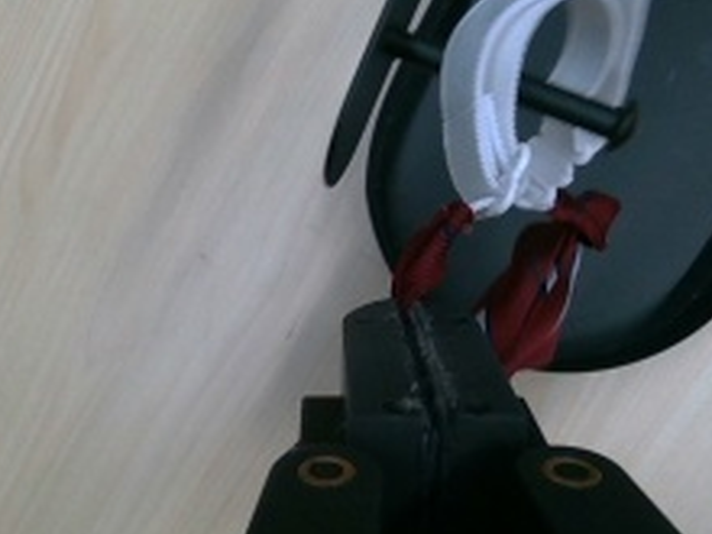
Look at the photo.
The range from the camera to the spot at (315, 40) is 310 millimetres.
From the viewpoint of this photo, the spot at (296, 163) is 312 millimetres away.
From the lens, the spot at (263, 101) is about 314 millimetres away.
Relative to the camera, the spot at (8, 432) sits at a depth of 336 millimetres.
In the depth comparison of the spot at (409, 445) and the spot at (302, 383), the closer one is the spot at (409, 445).
